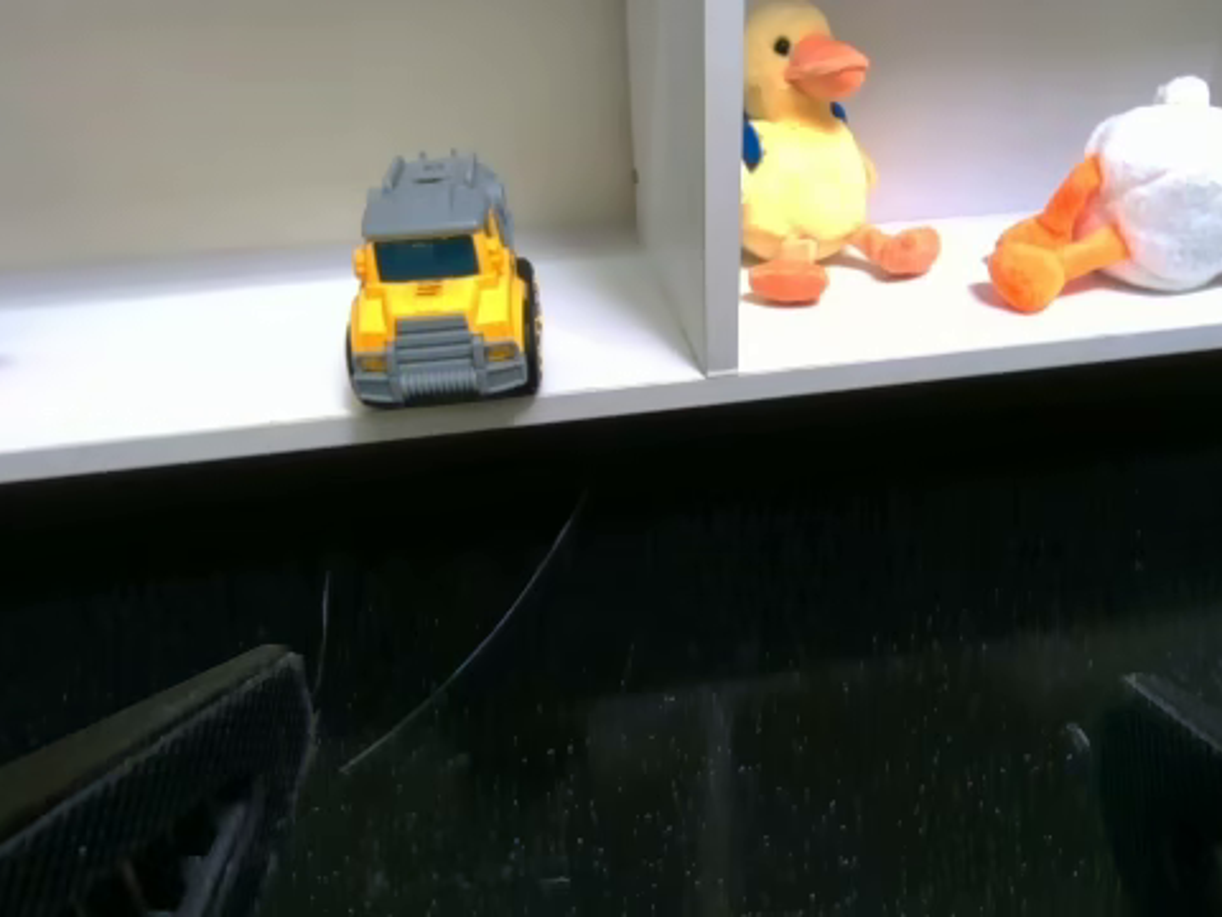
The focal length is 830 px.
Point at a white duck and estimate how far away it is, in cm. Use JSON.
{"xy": [1200, 182], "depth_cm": 32.1}
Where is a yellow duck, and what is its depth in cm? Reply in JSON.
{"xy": [805, 169], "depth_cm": 35.5}
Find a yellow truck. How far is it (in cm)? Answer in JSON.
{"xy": [449, 306], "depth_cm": 25.9}
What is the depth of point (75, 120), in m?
0.390
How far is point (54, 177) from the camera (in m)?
0.402
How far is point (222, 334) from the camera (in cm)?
34.7
